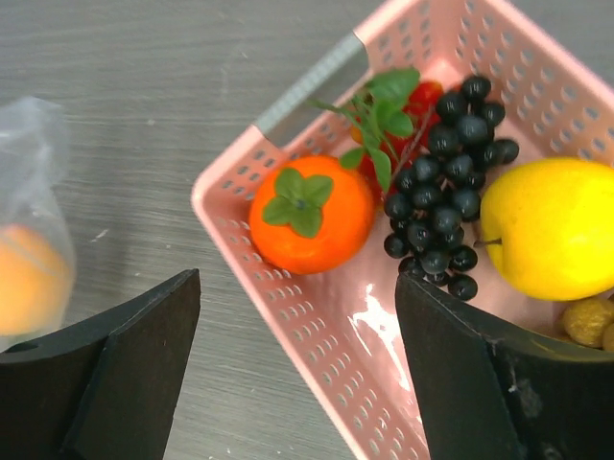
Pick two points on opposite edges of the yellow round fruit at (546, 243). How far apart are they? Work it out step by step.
Physical size ~ 7.7 cm
Opposite edges: (546, 158), (546, 300)
Size in pixels = 300 - 158 = 142 px
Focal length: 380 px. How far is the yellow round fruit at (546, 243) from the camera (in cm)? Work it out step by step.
Depth = focal length * physical size / size in pixels = 380 * 7.7 / 142 = 20.6 cm
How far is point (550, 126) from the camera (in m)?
0.23
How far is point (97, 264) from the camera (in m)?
0.37
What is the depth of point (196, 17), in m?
0.36
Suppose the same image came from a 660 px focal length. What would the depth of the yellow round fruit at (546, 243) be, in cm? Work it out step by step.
Depth = focal length * physical size / size in pixels = 660 * 7.7 / 142 = 35.8 cm
